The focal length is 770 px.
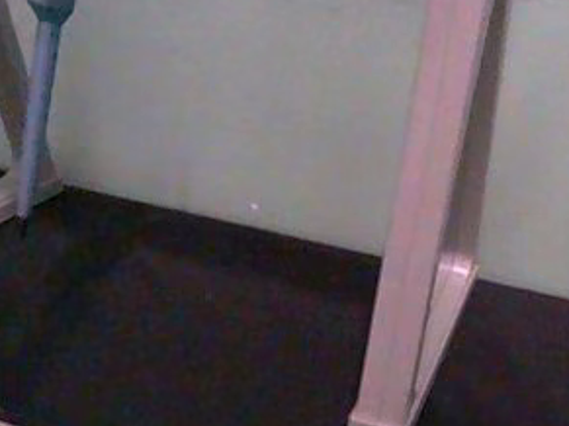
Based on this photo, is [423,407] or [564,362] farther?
[564,362]

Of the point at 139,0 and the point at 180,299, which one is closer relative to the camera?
the point at 180,299

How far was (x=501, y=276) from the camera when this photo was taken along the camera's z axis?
45.6 cm

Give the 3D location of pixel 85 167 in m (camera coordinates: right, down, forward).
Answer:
(-0.131, -0.029, 0.546)

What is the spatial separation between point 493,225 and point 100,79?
0.263 meters

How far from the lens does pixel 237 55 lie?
1.568ft

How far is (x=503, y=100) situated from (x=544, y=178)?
5.0 cm

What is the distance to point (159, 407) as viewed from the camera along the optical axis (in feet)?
1.103

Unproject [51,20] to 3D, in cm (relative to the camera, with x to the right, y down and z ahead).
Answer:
(-8.9, -7.4, 32.7)

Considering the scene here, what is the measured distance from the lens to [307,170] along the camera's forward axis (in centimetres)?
48.7

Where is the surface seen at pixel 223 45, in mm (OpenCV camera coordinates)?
(-34, -97, 478)

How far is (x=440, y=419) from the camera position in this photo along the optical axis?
1.097ft

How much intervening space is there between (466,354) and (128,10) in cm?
28.8

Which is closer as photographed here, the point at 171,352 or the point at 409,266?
the point at 409,266

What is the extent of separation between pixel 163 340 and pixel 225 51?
18.7cm

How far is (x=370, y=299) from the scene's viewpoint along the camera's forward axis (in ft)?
1.404

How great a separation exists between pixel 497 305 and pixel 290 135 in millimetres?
163

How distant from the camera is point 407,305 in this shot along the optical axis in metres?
0.302

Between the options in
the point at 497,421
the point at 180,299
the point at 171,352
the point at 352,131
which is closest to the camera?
the point at 497,421

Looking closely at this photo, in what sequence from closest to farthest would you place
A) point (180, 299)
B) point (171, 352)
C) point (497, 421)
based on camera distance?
point (497, 421), point (171, 352), point (180, 299)

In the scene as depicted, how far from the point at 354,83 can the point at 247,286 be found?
5.23 inches

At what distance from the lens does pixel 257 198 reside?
507 millimetres

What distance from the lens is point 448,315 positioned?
1.290ft
